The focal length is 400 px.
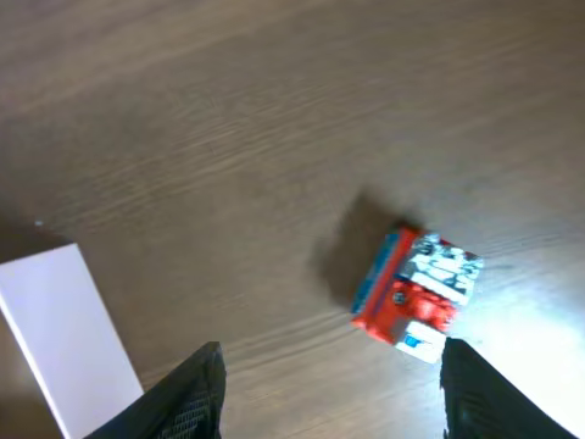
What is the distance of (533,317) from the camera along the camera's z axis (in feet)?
1.173

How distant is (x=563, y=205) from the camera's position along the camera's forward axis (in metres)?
0.349

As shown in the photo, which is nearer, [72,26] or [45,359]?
[45,359]

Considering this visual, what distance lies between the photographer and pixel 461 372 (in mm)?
76

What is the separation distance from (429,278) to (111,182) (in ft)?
0.874

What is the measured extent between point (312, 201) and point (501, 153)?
17.8 centimetres

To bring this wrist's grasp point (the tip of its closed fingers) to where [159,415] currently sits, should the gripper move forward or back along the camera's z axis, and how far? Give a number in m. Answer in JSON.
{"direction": "back", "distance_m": 0.030}

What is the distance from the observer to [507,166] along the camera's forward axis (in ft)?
1.131

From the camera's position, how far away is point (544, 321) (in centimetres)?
35.8

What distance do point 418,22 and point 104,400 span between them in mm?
387

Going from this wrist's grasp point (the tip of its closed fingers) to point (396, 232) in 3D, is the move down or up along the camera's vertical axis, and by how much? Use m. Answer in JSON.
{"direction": "up", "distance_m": 0.024}

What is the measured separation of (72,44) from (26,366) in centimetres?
26.8

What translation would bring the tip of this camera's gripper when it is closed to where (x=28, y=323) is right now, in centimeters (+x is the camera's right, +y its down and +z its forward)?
(-16.5, 2.8, 15.4)

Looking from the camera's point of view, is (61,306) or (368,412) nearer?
(61,306)

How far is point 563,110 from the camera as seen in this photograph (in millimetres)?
343

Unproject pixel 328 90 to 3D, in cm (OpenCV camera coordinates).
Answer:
(3.1, -11.0, 33.6)

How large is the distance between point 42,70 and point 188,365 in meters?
0.342

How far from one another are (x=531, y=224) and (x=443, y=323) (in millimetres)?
147

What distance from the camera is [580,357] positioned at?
1.189 ft

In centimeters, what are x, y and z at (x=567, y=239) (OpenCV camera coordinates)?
(25.9, 1.9, 35.2)

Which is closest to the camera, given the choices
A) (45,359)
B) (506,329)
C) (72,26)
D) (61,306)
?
(45,359)

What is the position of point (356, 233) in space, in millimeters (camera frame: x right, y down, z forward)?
(57, 12, 346)

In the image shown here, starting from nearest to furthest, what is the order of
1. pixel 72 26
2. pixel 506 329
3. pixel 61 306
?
pixel 61 306 → pixel 72 26 → pixel 506 329

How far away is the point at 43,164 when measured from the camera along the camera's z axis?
1.099 ft

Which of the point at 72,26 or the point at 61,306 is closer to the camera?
the point at 61,306

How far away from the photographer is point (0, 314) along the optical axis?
0.342 m

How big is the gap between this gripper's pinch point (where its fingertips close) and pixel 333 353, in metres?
0.276
